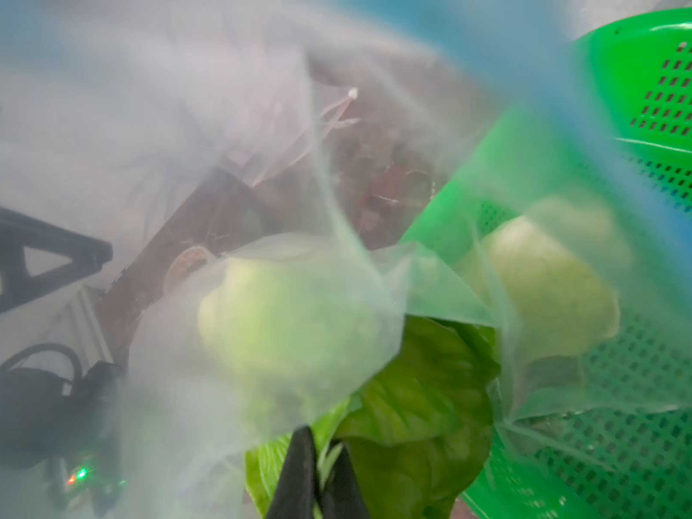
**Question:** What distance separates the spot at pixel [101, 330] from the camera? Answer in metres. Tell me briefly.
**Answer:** It's roughly 0.473 m from the lens.

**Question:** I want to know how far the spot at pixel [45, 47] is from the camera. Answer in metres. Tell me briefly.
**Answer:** Close to 0.400 m.

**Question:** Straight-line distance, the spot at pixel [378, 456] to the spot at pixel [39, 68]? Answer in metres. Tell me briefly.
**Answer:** roughly 0.666 m

